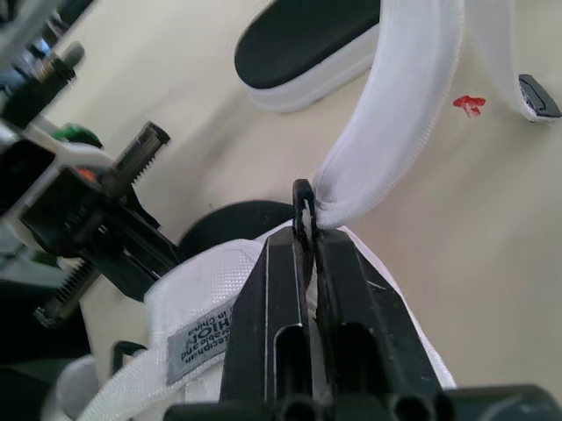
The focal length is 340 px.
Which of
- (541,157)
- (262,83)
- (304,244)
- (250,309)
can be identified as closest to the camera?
(250,309)

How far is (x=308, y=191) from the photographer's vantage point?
9.3 centimetres

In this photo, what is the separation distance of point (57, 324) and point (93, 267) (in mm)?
34

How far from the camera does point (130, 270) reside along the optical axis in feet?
0.541

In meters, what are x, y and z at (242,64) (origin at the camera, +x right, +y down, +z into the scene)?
(-0.026, -0.094, 0.217)

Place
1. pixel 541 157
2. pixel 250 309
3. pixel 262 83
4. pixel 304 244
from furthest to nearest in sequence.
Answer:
pixel 262 83
pixel 541 157
pixel 304 244
pixel 250 309

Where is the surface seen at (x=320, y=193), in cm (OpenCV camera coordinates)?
(1.0, -0.5, 9.2)

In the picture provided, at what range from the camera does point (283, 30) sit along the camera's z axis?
0.209 metres

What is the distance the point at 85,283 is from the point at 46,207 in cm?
4.9

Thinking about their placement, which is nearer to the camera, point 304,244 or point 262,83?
point 304,244

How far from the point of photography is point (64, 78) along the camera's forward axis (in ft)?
0.456

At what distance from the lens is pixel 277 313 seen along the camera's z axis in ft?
0.209

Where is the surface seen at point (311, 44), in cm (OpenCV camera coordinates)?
(1.5, -9.4, 19.1)

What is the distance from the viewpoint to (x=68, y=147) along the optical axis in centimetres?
15.0

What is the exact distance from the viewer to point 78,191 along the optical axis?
0.149 meters

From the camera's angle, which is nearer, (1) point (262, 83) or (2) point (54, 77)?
(2) point (54, 77)

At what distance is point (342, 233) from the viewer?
89 mm

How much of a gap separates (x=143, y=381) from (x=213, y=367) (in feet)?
0.083

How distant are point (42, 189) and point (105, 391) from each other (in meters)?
0.090

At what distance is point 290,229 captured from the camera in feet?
0.321

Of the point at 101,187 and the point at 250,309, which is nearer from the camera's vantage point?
the point at 250,309

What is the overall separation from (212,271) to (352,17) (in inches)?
5.99
